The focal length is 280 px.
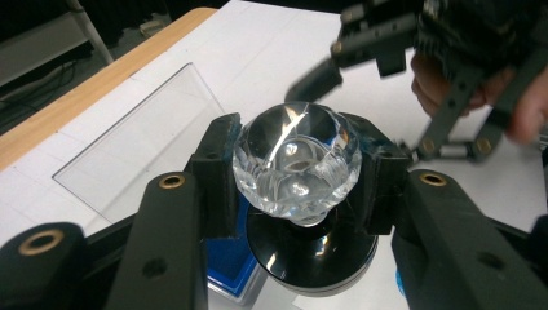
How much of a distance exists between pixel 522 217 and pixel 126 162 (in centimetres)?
31.4

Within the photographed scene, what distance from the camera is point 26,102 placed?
151.4 cm

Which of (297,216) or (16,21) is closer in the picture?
(297,216)

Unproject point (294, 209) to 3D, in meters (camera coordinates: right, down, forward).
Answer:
(0.006, 0.016, 0.084)

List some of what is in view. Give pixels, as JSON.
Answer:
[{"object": "clear faceted knob", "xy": [297, 160]}]

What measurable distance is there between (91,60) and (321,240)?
2.116 meters

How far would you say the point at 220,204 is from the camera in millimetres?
85

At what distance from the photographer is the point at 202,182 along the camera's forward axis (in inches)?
3.24

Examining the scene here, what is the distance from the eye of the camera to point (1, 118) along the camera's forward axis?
1.434 m

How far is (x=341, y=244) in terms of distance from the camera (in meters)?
0.097

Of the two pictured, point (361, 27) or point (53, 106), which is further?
point (53, 106)

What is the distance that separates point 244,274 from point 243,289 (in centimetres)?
1.0

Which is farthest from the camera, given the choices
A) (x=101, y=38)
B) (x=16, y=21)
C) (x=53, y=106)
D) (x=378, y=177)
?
(x=101, y=38)

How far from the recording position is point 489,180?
9.76 inches

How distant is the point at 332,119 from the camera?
9.4 cm

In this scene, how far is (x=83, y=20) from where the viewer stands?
1.435m

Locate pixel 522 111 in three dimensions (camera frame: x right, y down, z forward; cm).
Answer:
(11.7, -2.1, 13.1)

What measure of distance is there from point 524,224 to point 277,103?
25.6cm
